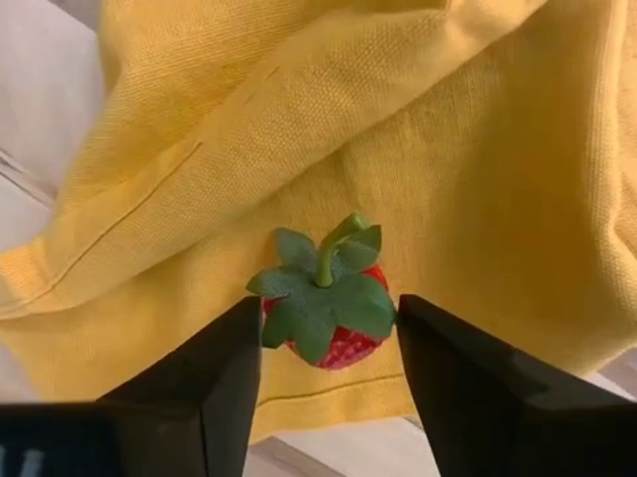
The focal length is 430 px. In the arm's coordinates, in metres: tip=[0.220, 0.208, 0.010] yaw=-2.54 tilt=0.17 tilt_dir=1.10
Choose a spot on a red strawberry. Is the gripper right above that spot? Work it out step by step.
Red strawberry: pixel (329, 318)
Where the gripper would land: (335, 312)
Error right in the picture ≈ -0.001 m
Error up in the picture ≈ -0.001 m
Picture right, in the arm's axes = (cos(yaw), sin(yaw)) = (cos(-2.54), sin(-2.54)) = (-0.824, -0.566)
Picture up, in the arm's axes = (-sin(yaw), cos(yaw)) = (0.566, -0.824)
Move = error right × picture right + error up × picture up = -0.001 × (-0.824, -0.566) + (-0.001) × (0.566, -0.824) = (0.000, 0.001) m
Target = tip + move = (0.220, 0.208) + (0.000, 0.001) = (0.220, 0.209) m
Length of the move = √(0.000² + 0.001²) = 0.001 m
Lined up (within 0.02 m)? 0.001 < 0.02, so yes
